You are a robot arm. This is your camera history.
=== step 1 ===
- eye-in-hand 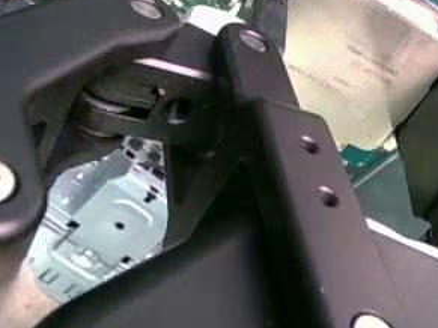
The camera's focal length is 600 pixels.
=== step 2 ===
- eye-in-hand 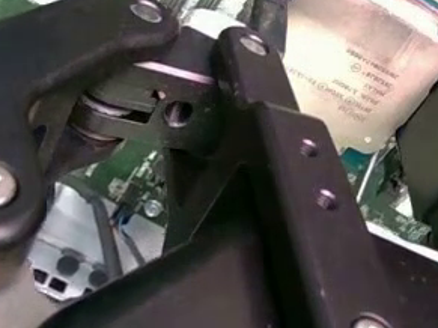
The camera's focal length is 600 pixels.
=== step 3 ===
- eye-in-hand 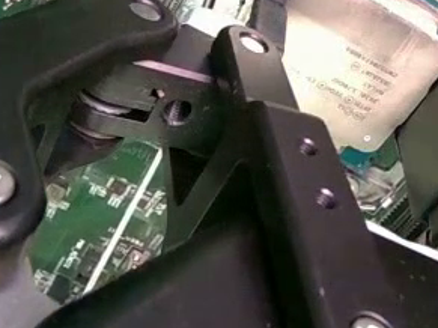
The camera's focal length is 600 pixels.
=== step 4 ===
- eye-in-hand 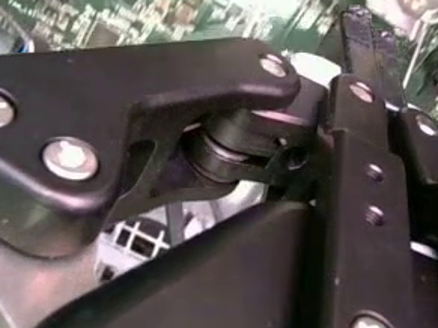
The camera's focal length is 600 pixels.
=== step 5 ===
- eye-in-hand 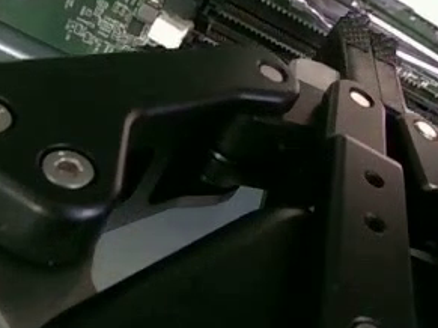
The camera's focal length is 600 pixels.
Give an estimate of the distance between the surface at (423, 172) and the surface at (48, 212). 65 mm
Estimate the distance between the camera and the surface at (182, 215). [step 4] 235 mm
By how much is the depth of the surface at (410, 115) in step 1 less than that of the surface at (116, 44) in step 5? 28 mm
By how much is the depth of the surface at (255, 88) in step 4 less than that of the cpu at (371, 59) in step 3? 38 mm
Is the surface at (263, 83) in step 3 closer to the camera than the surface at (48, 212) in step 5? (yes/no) no
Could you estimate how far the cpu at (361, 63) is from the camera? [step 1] 142 mm
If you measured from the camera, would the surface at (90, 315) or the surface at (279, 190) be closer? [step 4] the surface at (90, 315)
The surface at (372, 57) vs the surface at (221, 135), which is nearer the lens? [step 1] the surface at (221, 135)
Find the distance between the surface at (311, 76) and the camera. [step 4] 137 mm
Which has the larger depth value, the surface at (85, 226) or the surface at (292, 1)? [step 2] the surface at (85, 226)
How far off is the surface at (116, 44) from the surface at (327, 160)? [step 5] 104 mm
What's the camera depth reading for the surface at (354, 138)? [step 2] 156 mm
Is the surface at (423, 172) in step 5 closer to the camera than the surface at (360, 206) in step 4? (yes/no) no
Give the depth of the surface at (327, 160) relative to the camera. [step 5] 94 mm
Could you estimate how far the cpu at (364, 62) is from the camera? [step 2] 141 mm
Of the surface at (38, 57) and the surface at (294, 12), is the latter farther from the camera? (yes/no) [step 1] yes
